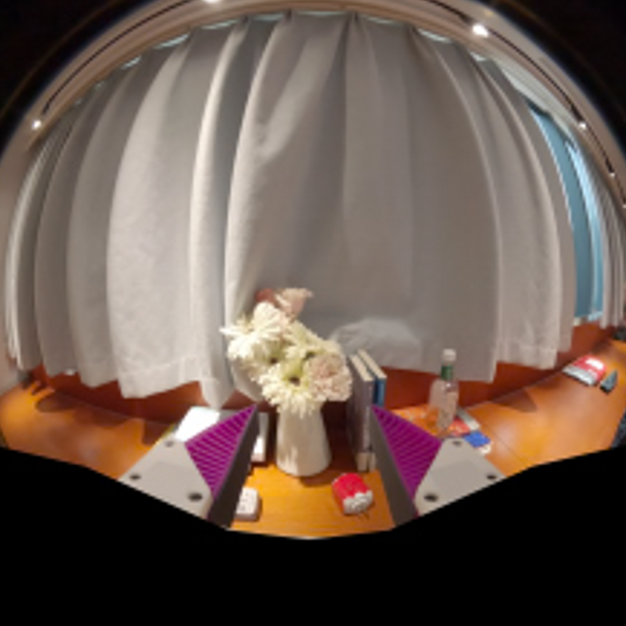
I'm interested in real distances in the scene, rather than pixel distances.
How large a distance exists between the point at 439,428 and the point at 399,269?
434 millimetres

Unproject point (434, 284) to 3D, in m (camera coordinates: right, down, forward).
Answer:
(0.325, -0.077, 0.619)

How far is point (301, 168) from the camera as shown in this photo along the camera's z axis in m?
0.557

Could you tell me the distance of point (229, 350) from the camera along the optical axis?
1.463ft

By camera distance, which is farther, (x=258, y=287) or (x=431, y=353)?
(x=431, y=353)

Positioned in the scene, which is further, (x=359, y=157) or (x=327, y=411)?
(x=327, y=411)

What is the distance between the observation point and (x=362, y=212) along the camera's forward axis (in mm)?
588

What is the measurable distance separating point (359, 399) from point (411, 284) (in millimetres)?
338

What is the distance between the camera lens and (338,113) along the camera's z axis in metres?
0.526

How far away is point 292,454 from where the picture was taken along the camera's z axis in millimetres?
514

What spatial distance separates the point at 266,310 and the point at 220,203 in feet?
0.818

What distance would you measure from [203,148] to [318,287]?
442 millimetres

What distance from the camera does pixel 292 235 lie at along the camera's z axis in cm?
60.4

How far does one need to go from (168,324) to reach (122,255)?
22.4 centimetres

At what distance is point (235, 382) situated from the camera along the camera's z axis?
55.9 centimetres

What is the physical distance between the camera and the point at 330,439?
0.659 metres

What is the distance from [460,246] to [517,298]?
324mm

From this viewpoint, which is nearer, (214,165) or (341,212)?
(214,165)

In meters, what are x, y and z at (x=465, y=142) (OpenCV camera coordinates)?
(0.418, -0.460, 0.462)

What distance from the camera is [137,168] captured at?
444mm

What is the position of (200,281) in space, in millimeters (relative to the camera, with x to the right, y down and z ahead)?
(-225, -63, 468)
